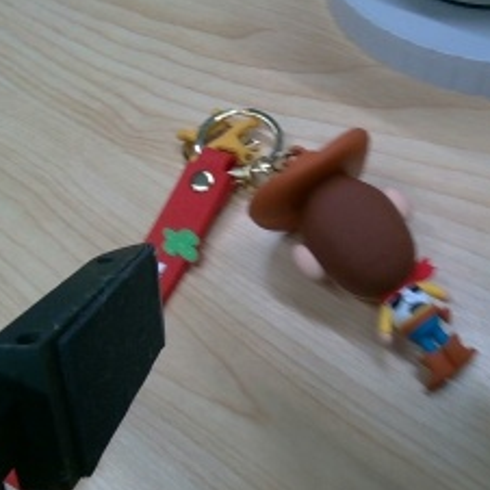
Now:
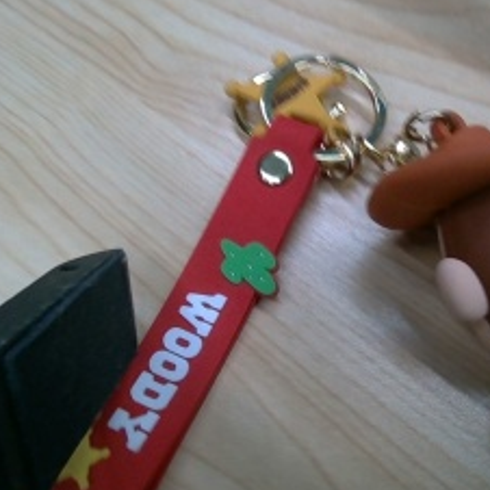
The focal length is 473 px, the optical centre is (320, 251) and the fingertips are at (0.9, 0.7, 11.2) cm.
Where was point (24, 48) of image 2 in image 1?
[45, 124]
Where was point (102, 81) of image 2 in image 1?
[97, 139]
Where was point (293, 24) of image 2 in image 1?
[229, 90]
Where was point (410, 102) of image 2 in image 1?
[307, 133]
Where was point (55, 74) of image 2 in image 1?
[65, 138]
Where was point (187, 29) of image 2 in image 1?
[155, 100]
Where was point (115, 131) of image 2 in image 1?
[104, 170]
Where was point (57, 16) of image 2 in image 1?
[68, 101]
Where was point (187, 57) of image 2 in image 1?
[154, 119]
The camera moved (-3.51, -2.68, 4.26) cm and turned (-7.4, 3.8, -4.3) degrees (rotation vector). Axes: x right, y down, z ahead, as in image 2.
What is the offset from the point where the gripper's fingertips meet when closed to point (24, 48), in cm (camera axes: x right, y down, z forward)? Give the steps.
Same point in image 1: (45, 124)
Lens distortion: small
Without the rotation = (45, 124) rotated by (7.4, -3.8, 4.3) degrees = (0, 25)
Parallax in x = 0 - 24 = -24 px
Pixels from centre = 0 - 320 = -320 px
Depth = (focal length * move right - pixels from centre * move ahead) / parallax = (473 * (-3.51) - (-320) * 4.26) / (-24) = (-1660.23 - (-1363.2)) / (-24) = -297.03 / (-24) = 12.4 cm
Right of the camera = (x - centre x) * depth / focal length = (24 - 320) * 12.4 / 473 = -7.8 cm
Down from the camera = (y - centre y) * depth / focal length = (48 - 251) * 12.4 / 473 = -5.3 cm
From the fingertips = (right, down, depth) - fingertips = (-7.8, -5.3, 12.4) - (0.9, 0.7, 11.2) = (-8.7, -6.0, 1.2) cm
Would the fingertips close on that exact spot? no
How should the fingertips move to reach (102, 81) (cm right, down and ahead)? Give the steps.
Same point in image 1: (97, 139)
Lens distortion: small
Without the rotation = (97, 139) rotated by (7.4, -3.8, 4.3) degrees = (59, 48)
Parallax in x = 59 - 102 = -43 px
Pixels from centre = 59 - 320 = -261 px
Depth = (focal length * move right - pixels from centre * move ahead) / parallax = (473 * (-3.51) - (-261) * 4.26) / (-43) = (-1660.23 - (-1111.86)) / (-43) = -548.37 / (-43) = 12.8 cm
Right of the camera = (x - centre x) * depth / focal length = (102 - 320) * 12.8 / 473 = -5.9 cm
Down from the camera = (y - centre y) * depth / focal length = (81 - 251) * 12.8 / 473 = -4.6 cm
From the fingertips = (right, down, depth) - fingertips = (-5.9, -4.6, 12.8) - (0.9, 0.7, 11.2) = (-6.8, -5.3, 1.6) cm
Would the fingertips close on that exact spot? no
